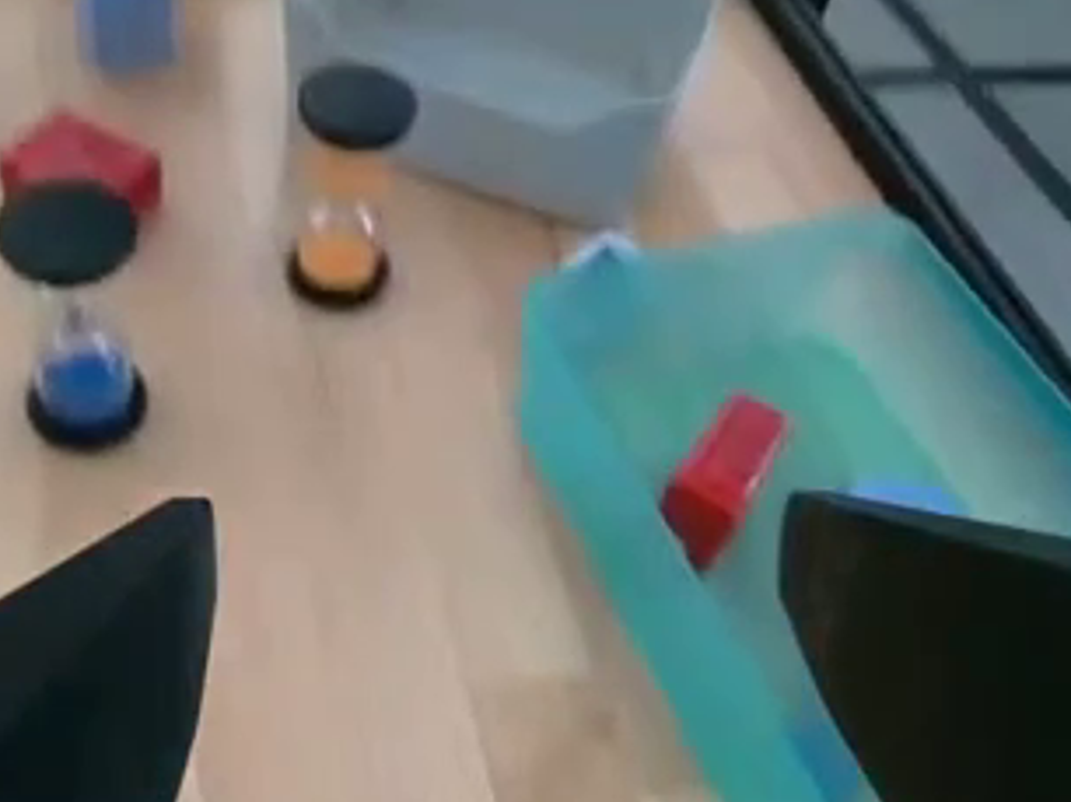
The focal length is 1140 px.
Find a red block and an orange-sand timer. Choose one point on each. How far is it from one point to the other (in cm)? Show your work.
Red block: pixel (64, 148), depth ≈ 50.6 cm
Orange-sand timer: pixel (358, 103), depth ≈ 46.1 cm
Offset across the image ≈ 13.3 cm
Depth offset = 50.6 - 46.1 = 4.5 cm
Distance = √(offset across the image² + depth offset²) = √(13.3² + 4.5²) = 14.0 cm
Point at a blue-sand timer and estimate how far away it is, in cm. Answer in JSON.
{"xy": [64, 232], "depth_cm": 37.4}
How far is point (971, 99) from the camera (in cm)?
220.3
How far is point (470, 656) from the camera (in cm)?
40.2
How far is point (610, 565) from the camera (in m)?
0.417
